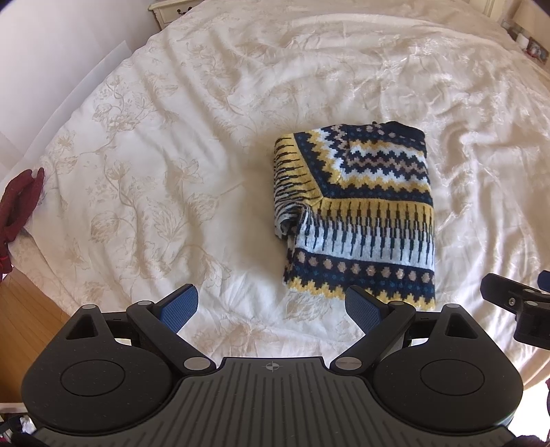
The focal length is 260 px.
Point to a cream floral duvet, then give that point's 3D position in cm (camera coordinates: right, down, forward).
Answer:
[171,144], at (-18.2, -15.4, 42.1)

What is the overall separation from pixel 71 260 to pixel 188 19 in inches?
31.52

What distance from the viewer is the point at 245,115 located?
0.44 metres

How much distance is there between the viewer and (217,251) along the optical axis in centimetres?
35.4

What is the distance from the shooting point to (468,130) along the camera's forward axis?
39.9cm

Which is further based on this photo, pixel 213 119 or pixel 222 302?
pixel 213 119

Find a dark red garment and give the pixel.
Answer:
(17, 209)

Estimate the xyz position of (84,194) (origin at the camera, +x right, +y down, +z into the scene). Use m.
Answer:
(-0.352, -0.067, 0.381)

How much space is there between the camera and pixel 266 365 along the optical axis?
6.2cm

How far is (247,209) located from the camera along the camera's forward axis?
372 mm

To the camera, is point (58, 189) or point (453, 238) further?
point (58, 189)

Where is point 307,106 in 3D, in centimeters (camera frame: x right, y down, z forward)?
(6.6, -23.3, 44.0)

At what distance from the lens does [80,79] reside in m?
0.86

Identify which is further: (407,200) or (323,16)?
(323,16)

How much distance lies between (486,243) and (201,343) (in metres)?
0.47

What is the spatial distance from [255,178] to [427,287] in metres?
0.29

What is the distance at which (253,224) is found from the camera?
0.36 metres

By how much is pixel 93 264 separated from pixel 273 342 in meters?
0.30

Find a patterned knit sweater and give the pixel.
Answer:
(357, 213)

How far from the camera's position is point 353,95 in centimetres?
44.5
